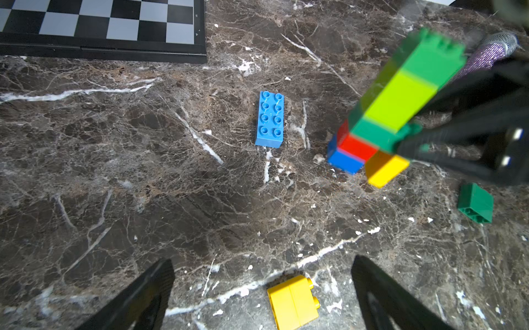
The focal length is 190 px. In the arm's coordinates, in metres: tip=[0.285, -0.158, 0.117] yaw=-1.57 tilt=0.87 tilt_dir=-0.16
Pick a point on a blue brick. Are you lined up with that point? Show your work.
Blue brick: pixel (270, 118)
Going straight down, the gripper lands at: (240, 253)
Gap right in the picture: about 0.029 m
Gap up in the picture: about 0.141 m
Picture right, in the arm's axes = (cos(yaw), sin(yaw)) = (cos(-1.57), sin(-1.57)) = (0.001, -1.000)
Picture up, in the arm's axes = (-sin(yaw), cos(yaw)) = (1.000, 0.001)
Move = gap right * picture right + gap up * picture up = 0.029 * (0.001, -1.000) + 0.141 * (1.000, 0.001) = (0.141, -0.029) m
Goal = tip + move = (0.285, -0.158) + (0.141, -0.029) = (0.426, -0.187) m
Distance to move = sqrt(0.141^2 + (-0.029)^2) = 0.144 m
Lined up (within 0.02 m)? 0.144 >= 0.02, so no
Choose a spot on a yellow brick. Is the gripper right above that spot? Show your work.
Yellow brick: pixel (384, 165)
Going straight down, the gripper lands at: (240, 253)
Gap right in the picture: about 0.136 m
Gap up in the picture: about 0.077 m
Picture right, in the arm's axes = (cos(yaw), sin(yaw)) = (cos(-1.57), sin(-1.57)) = (0.001, -1.000)
Picture up, in the arm's axes = (-sin(yaw), cos(yaw)) = (1.000, 0.001)
Move = gap right * picture right + gap up * picture up = 0.136 * (0.001, -1.000) + 0.077 * (1.000, 0.001) = (0.077, -0.136) m
Goal = tip + move = (0.285, -0.158) + (0.077, -0.136) = (0.362, -0.294) m
Distance to move = sqrt(0.077^2 + (-0.136)^2) = 0.156 m
Lined up (within 0.02 m)? 0.156 >= 0.02, so no
